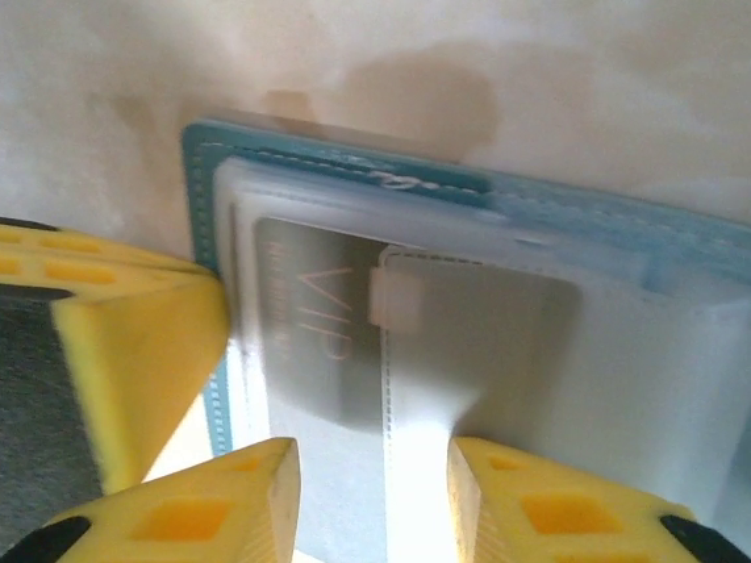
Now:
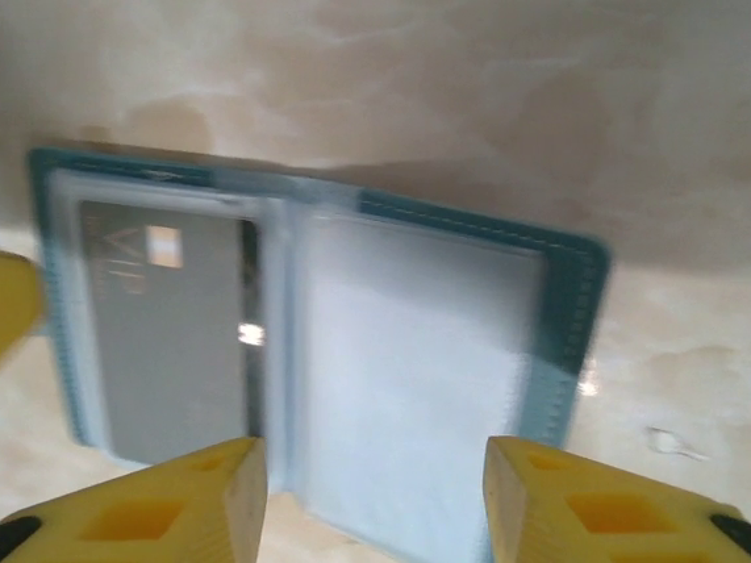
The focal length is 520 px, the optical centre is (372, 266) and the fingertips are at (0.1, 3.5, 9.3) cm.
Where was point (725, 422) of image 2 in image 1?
out of view
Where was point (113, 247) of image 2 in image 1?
[310, 292]
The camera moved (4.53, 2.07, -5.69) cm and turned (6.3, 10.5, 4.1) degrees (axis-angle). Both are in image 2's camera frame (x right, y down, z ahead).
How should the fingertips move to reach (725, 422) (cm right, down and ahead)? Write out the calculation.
In image 1: out of view, so can't triangulate
Estimated depth ≈ 13.2 cm
Right of the camera = (x − centre x) × depth ÷ focal length = (725 − 372) × 13.2 ÷ 520 = 9.0 cm
Down from the camera = (y − centre y) × depth ÷ focal length = (422 − 266) × 13.2 ÷ 520 = 4.0 cm
Offset = (right, down, depth) − fingertips = (9.0, 4.0, 13.2) − (0.1, 3.5, 9.3) = (8.9, 0.5, 3.9) cm
Between the fingers? no
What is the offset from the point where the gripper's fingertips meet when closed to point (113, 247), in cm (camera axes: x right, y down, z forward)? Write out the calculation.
In image 1: (310, 292)
Lens distortion: small
With the camera's turn undone = (310, 292) rotated by (-6.3, -10.5, -4.1) degrees = (213, 360)
Disparity in y = 360 − 247 = 113 px
Pixels from centre = 360 − 266 = 94 px
Depth = (focal length × move down − pixels from centre × move ahead) ÷ disparity = (520 × 2.07 − 94 × (-5.69)) ÷ 113 = (1076.4 − (-534.86)) ÷ 113 = 1611.26 ÷ 113 = 14.3 cm
Right of the camera = (x − centre x) × depth ÷ focal length = (113 − 372) × 14.3 ÷ 520 = -7.1 cm
Down from the camera = (y − centre y) × depth ÷ focal length = (247 − 266) × 14.3 ÷ 520 = -0.5 cm
Offset = (right, down, depth) − fingertips = (-7.1, -0.5, 14.3) − (0.1, 3.5, 9.3) = (-7.2, -4.0, 5.0) cm
Between the fingers? no
